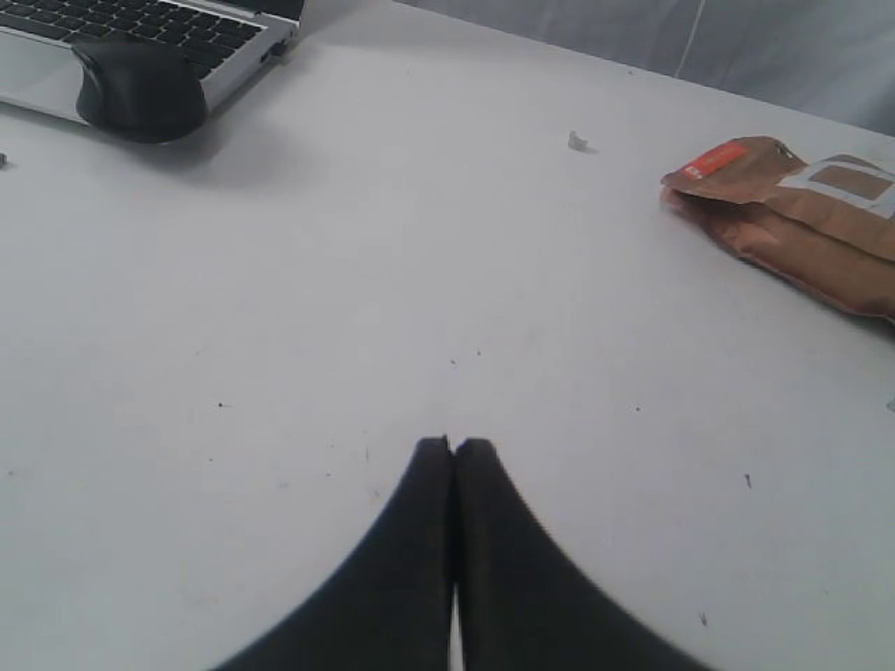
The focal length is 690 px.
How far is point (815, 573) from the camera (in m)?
0.287
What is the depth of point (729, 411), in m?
0.349
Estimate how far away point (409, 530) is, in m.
0.086
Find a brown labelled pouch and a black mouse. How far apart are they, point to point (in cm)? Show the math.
Brown labelled pouch: pixel (815, 222), depth ≈ 41.7 cm
Black mouse: pixel (141, 90), depth ≈ 38.9 cm
Difference in the image plane ≈ 39.9 cm
Depth difference = 41.7 - 38.9 = 2.8 cm
Straight-line distance = sqrt(difference in the image plane^2 + depth difference^2) = sqrt(39.9^2 + 2.8^2) = 40.0 cm
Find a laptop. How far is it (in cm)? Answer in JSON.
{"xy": [228, 41], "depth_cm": 51.4}
